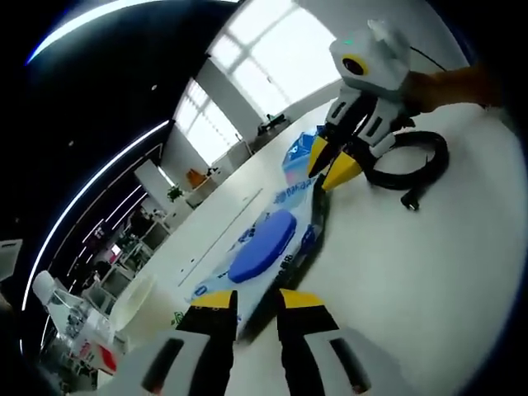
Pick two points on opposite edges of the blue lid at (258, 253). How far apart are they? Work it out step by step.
Physical span ≈ 9.9 cm
Edges: (236, 282), (290, 213)
Span in pixels = sqrt((290 - 236)^2 + (282 - 213)^2) = 88 px
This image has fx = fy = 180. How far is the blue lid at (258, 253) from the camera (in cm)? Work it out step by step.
Depth = focal length * physical span / span in pixels = 180 * 9.9 / 88 = 20.2 cm
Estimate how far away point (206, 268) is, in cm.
27.7
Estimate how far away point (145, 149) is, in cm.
425.6
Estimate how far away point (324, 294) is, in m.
0.118
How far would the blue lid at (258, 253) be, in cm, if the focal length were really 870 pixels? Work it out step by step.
Depth = focal length * physical span / span in pixels = 870 * 9.9 / 88 = 97.9 cm
